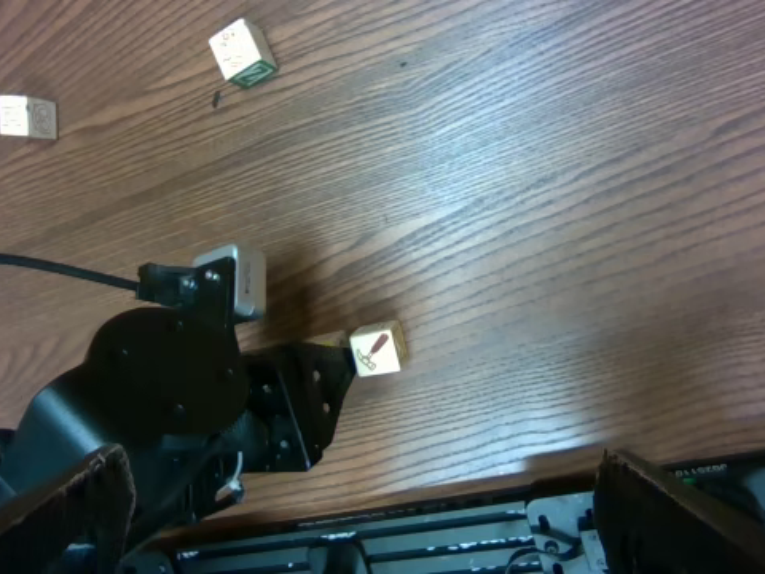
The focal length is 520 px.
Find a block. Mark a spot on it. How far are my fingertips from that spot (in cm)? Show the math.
Where the fingertips would meet: at (359, 474), depth ≈ 9.5 cm
Block: at (239, 45), depth ≈ 34.6 cm
Forward = object depth − fingertip depth = 34.6 − 9.5 = 25.1 cm
Right of the fingertips ≈ -8.1 cm
Down from the fingertips ≈ -19.6 cm
Total distance = √(forward² + right² + down²) = √(25.1² + (-8.1)² + (-19.6)²) = 32.9 cm
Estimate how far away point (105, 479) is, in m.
0.086
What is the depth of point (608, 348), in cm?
33.8
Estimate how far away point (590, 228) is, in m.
0.330
